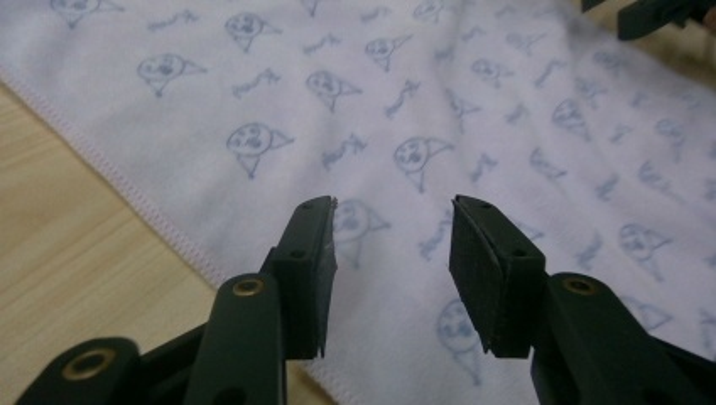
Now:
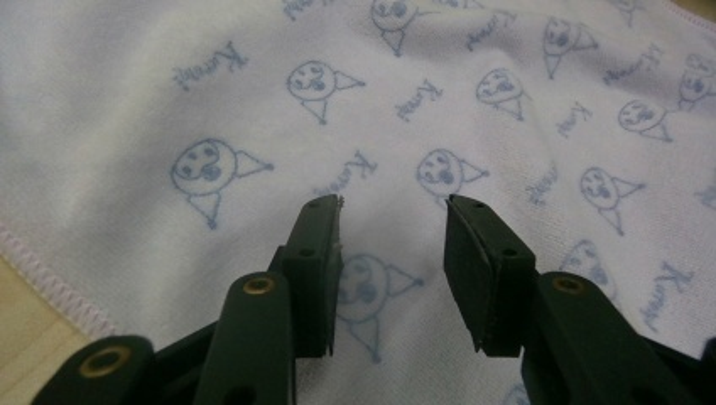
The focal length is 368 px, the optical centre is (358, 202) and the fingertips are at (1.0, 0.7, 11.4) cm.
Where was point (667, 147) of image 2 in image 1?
[587, 146]
